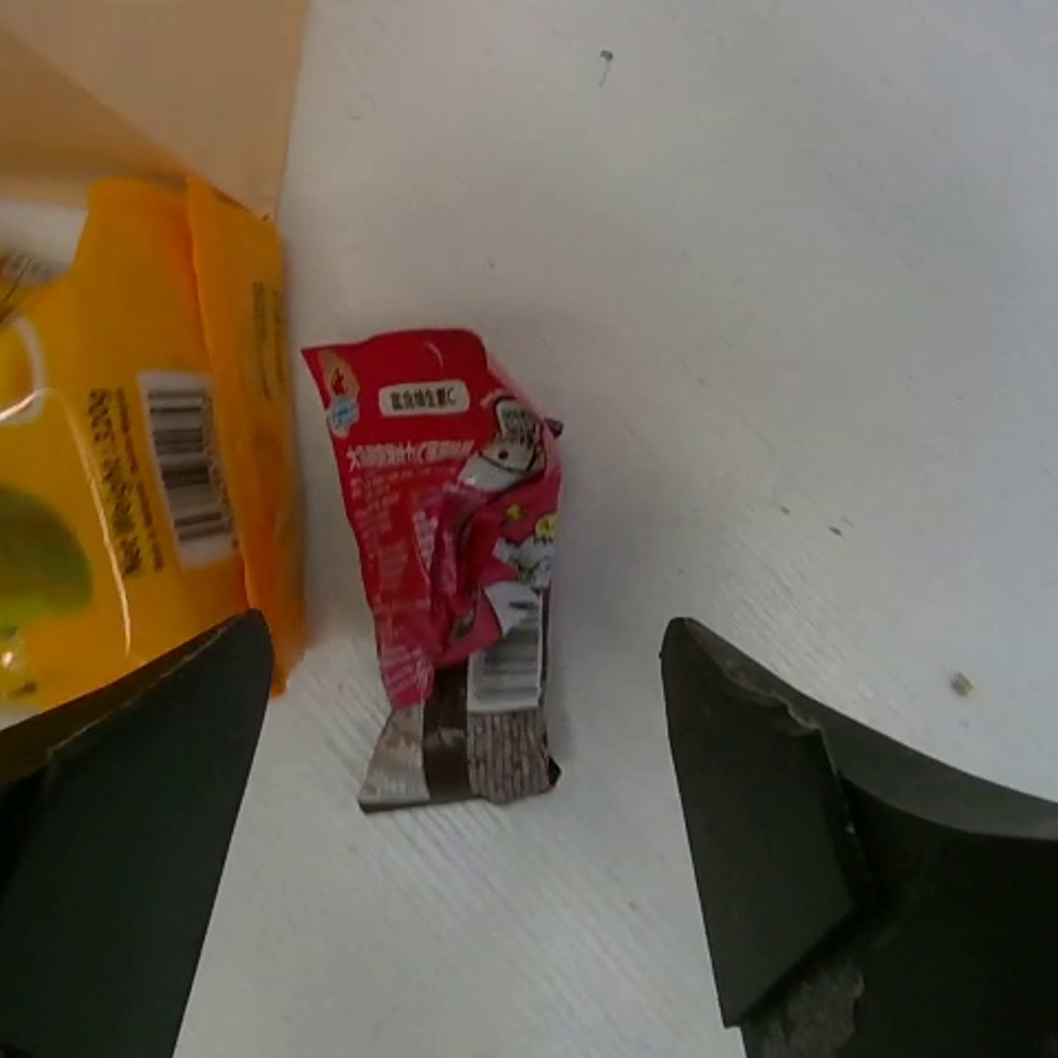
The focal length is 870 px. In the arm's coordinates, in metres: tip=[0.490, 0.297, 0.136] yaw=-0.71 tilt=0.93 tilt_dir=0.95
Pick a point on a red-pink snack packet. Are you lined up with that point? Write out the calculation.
Red-pink snack packet: at (444, 452)
Spot straight below the gripper: (511, 617)
Gap right in the image ≈ -0.016 m
Gap up in the image ≈ 0.042 m
Image right, in the arm's axes = (cos(yaw), sin(yaw)) = (cos(-0.71), sin(-0.71)) = (0.758, -0.652)
Image up, in the arm's axes = (-sin(yaw), cos(yaw)) = (0.652, 0.758)
Move = gap right * image right + gap up * image up = -0.016 * (0.758, -0.652) + 0.042 * (0.652, 0.758) = (0.015, 0.042) m
Goal = tip + move = (0.490, 0.297) + (0.015, 0.042) = (0.505, 0.339) m
Length of the move = sqrt(0.015^2 + 0.042^2) = 0.045 m
Lined up (within 0.02 m)? 0.045 >= 0.02, so no
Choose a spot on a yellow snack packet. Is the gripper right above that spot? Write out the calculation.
Yellow snack packet: at (47, 479)
Spot straight below the gripper: (511, 617)
Gap right in the image ≈ -0.097 m
Gap up in the image ≈ 0.030 m
Image right, in the arm's axes = (cos(yaw), sin(yaw)) = (cos(-0.71), sin(-0.71)) = (0.758, -0.652)
Image up, in the arm's axes = (-sin(yaw), cos(yaw)) = (0.652, 0.758)
Move = gap right * image right + gap up * image up = -0.097 * (0.758, -0.652) + 0.030 * (0.652, 0.758) = (-0.054, 0.086) m
Goal = tip + move = (0.490, 0.297) + (-0.054, 0.086) = (0.436, 0.383) m
Length of the move = sqrt((-0.054)^2 + 0.086^2) = 0.102 m
Lined up (within 0.02 m)? 0.102 >= 0.02, so no
